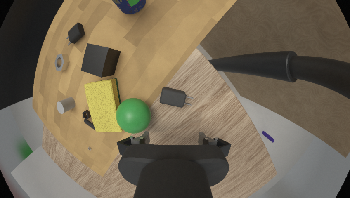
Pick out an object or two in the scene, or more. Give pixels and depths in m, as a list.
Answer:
- charger [173,97]: 0.194 m
- cylinder [65,105]: 0.181 m
- ball [133,115]: 0.166 m
- sponge [104,104]: 0.191 m
- cube [100,60]: 0.152 m
- plug [89,123]: 0.220 m

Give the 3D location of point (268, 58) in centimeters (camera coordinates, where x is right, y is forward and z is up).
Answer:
(28.3, 25.9, 12.1)

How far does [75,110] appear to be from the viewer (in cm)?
22.0

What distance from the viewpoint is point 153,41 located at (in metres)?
0.19

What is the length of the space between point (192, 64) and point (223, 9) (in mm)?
143

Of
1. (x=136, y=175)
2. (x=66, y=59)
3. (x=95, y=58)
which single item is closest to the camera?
(x=136, y=175)

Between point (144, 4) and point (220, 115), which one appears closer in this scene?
point (144, 4)

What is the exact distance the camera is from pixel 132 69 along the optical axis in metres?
0.20

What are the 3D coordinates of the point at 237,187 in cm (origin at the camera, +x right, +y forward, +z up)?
(25.3, 32.9, -35.5)

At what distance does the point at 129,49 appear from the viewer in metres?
0.20

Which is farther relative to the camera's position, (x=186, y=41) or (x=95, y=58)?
(x=186, y=41)

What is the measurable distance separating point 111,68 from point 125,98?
0.214 ft

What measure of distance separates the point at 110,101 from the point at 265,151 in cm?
46.6

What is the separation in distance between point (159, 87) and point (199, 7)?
18.3cm

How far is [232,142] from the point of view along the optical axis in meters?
0.26

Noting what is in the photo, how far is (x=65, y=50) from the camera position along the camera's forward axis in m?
0.18

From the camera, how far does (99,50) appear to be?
0.484 feet

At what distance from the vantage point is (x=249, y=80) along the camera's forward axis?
0.72 metres
